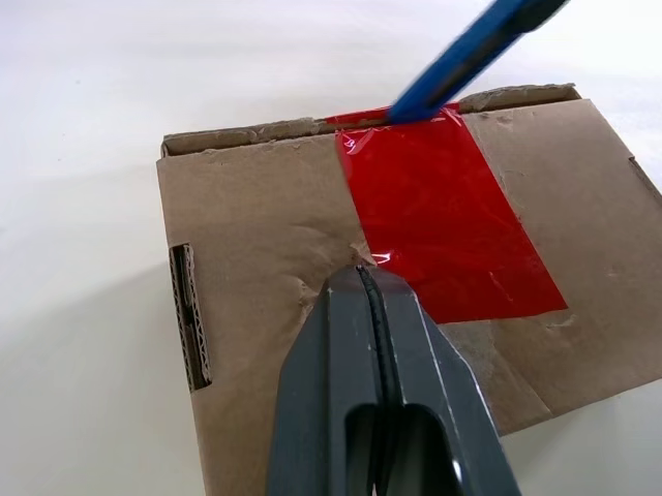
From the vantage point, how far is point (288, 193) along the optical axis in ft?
0.38

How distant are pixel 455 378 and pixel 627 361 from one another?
74mm

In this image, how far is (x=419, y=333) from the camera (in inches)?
2.68

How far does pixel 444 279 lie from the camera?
0.11 metres

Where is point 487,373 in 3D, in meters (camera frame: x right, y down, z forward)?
(0.038, 0.031, 0.100)

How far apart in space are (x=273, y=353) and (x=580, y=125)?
130 millimetres

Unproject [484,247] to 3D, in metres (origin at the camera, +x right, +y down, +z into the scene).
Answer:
(0.044, -0.001, 0.115)

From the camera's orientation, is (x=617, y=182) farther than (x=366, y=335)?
Yes

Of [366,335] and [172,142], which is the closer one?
[366,335]

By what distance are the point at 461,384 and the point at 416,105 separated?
9.5cm

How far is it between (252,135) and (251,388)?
7.4cm

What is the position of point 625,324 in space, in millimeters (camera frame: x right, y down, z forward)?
(80, 21, 110)

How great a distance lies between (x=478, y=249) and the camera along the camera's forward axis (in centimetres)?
11.5

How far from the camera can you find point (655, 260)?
0.12m

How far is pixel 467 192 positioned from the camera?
12.3 cm

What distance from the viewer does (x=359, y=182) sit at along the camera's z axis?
0.392ft

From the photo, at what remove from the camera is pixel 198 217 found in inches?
4.31

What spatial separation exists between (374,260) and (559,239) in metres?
0.06

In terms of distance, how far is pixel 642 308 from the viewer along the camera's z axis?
11.3 centimetres

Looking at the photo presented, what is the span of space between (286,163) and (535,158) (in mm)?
81
